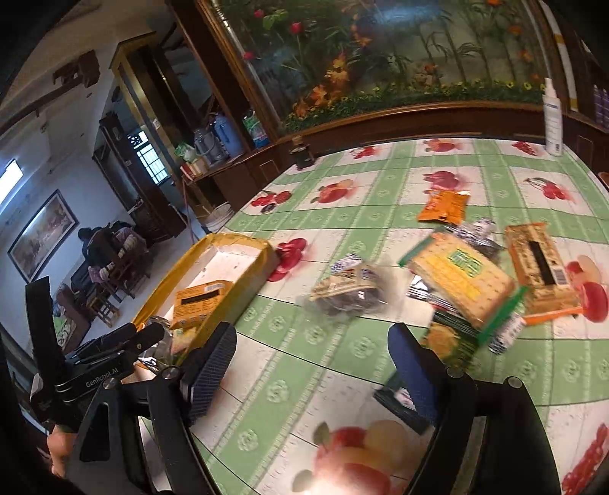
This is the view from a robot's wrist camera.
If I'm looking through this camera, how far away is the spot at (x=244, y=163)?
Approximately 142.3 centimetres
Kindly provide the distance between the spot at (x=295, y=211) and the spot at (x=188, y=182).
Approximately 190.3 centimetres
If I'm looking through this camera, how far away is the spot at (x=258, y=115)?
Approximately 127.6 centimetres
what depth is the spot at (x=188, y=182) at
Approximately 186.3 centimetres
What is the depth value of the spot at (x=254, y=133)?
Approximately 139.7 centimetres
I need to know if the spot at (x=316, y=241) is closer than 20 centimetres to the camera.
No
